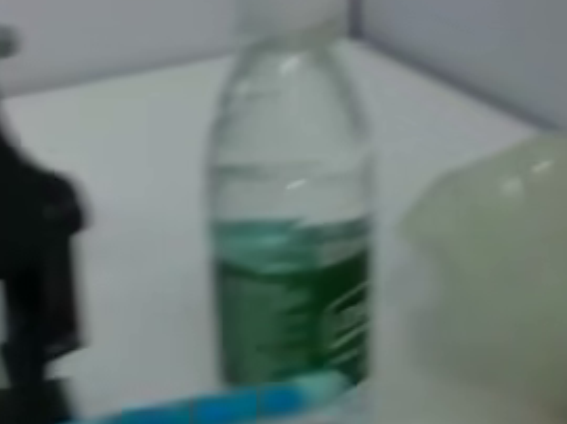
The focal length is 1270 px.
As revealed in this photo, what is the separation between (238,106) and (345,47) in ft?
1.757

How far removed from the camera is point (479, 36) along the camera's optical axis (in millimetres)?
822

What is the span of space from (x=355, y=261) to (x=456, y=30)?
43.4cm

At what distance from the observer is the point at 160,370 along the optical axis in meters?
0.539

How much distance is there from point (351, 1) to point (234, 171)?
1.831 feet

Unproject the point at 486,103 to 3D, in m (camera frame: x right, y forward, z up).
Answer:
(0.131, 0.828, 0.070)

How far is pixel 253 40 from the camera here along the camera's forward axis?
1.386 feet

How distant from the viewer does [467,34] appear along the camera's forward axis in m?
0.836

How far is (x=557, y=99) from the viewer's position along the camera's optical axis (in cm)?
75.8

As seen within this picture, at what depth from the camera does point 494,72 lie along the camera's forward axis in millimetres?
815

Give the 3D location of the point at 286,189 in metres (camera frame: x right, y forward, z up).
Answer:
(0.001, 0.432, 0.007)

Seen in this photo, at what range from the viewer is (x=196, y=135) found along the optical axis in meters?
0.798

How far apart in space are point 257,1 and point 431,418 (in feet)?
0.601

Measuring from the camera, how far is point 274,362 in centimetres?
45.3

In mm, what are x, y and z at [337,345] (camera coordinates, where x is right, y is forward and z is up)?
(19, 453, -48)

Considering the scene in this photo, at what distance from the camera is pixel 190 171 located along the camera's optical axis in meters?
0.744

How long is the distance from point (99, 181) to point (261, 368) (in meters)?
0.307
